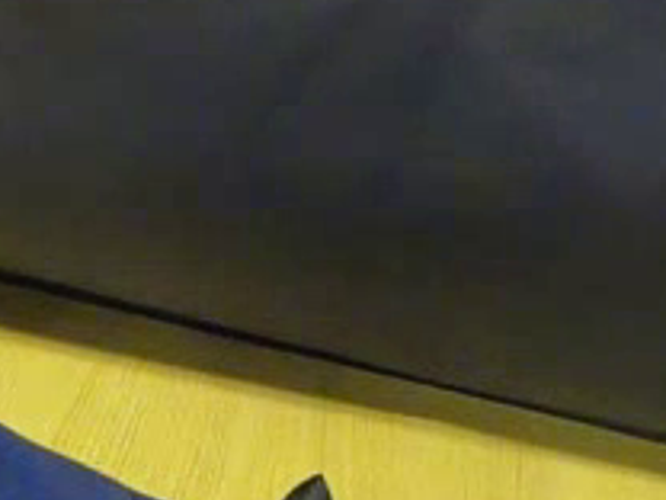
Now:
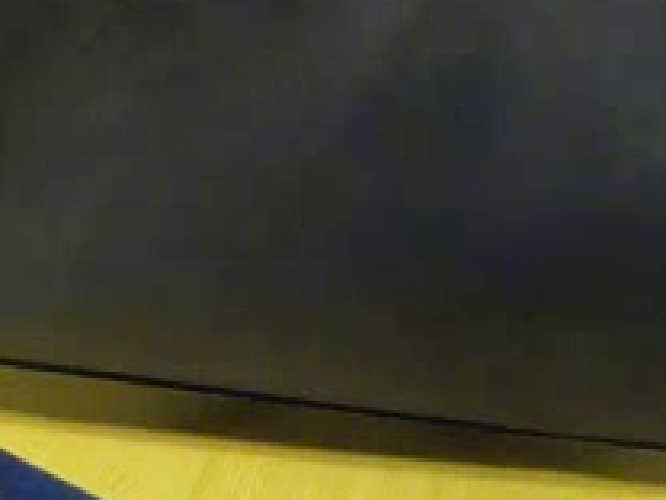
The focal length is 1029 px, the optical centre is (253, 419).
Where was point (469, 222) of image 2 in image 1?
[403, 163]
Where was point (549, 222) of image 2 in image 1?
[483, 173]
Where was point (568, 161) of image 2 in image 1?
[516, 116]
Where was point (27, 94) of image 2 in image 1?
out of view
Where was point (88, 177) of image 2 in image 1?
[20, 67]
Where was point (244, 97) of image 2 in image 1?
[205, 5]
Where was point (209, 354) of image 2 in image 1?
[105, 266]
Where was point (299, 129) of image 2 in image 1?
[253, 46]
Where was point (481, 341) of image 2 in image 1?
[388, 284]
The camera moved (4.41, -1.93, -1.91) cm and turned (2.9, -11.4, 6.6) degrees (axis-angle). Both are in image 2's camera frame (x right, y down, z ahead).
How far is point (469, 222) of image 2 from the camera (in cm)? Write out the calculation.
Same point in image 1: (403, 163)
Lens distortion: too large to triangulate
Depth ≈ 45.8 cm
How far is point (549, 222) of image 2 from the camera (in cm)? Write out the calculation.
Same point in image 1: (483, 173)
Lens distortion: too large to triangulate
Depth ≈ 44.7 cm
